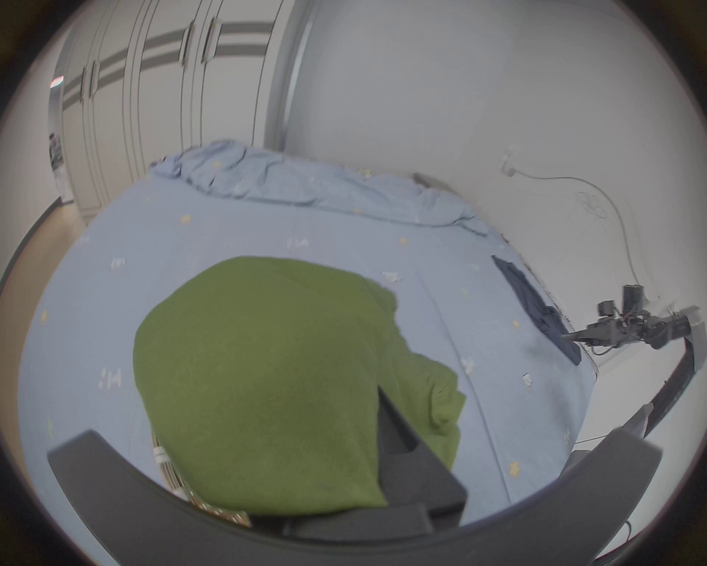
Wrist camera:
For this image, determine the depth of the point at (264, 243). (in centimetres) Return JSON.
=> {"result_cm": 39.0}
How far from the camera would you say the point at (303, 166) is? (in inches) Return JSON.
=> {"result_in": 25.0}
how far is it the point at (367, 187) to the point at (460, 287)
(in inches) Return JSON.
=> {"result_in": 18.5}
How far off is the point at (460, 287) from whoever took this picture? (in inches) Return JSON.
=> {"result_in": 19.8}
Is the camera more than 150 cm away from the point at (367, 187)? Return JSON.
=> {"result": false}
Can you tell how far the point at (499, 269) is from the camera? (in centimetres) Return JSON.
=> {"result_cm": 70.8}
